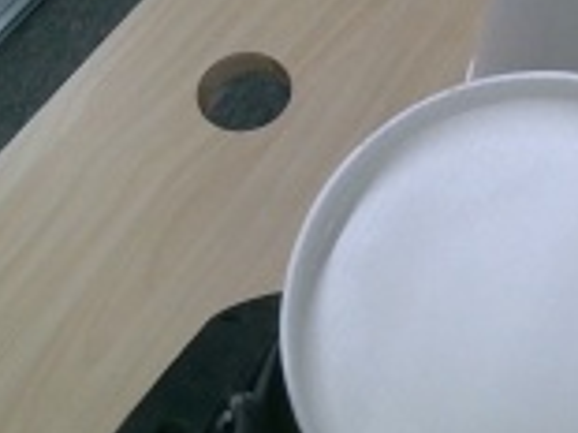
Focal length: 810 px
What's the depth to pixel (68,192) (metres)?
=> 0.441 metres, roughly.
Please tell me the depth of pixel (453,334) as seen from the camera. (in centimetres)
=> Somewhere near 8.2 centimetres.
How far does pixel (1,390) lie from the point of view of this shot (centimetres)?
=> It's about 39.9 centimetres away.
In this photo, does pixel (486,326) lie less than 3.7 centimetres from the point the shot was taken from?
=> nope
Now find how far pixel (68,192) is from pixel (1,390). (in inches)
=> Around 4.1 inches, point to point.
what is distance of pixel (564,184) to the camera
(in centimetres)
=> The camera is 8.5 centimetres from pixel (564,184).
